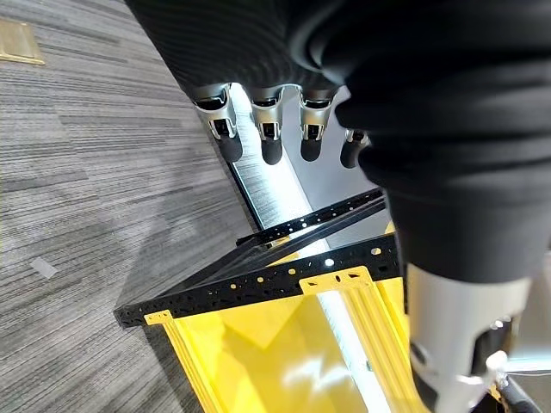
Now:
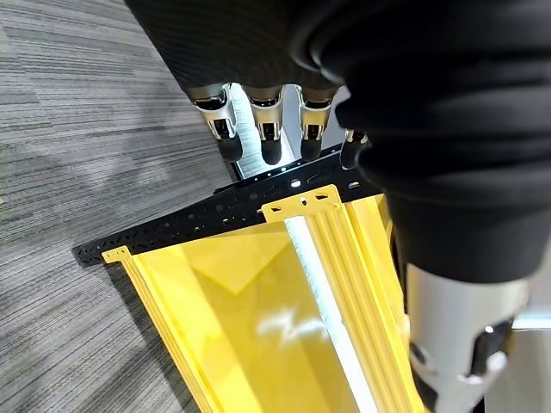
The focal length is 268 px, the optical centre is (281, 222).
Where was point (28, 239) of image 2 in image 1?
[77, 304]
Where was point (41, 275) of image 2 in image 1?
[87, 338]
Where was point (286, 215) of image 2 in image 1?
[322, 289]
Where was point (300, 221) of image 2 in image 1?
[334, 293]
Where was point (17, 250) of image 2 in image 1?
[67, 316]
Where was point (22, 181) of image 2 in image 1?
[73, 251]
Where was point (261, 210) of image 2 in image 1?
[298, 284]
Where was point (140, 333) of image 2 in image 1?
[173, 391]
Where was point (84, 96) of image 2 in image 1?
[125, 168]
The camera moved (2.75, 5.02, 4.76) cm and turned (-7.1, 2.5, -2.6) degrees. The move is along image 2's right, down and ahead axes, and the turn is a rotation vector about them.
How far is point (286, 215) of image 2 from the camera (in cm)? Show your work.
Same point in image 1: (322, 289)
Lens distortion: small
With the camera's turn undone = (322, 289) rotated by (7.1, -2.5, 2.6) degrees = (307, 256)
Parallax in y = 256 - 215 = 41 px
Pixels from centre = 256 - 222 = 34 px
Depth = (focal length · move down - pixels from centre · move ahead) / parallax = (268 · 5.02 - 34 · 4.76) / 41 = (1345.36 - 161.84) / 41 = 1183.52 / 41 = 28.9 cm
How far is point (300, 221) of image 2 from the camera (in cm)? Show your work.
Same point in image 1: (334, 293)
Lens distortion: small
With the camera's turn undone = (334, 293) rotated by (7.1, -2.5, 2.6) degrees = (318, 260)
Parallax in y = 260 - 221 = 39 px
Pixels from centre = 260 - 222 = 38 px
Depth = (focal length · move down - pixels from centre · move ahead) / parallax = (268 · 5.02 - 38 · 4.76) / 39 = (1345.36 - 180.88) / 39 = 1164.48 / 39 = 29.9 cm
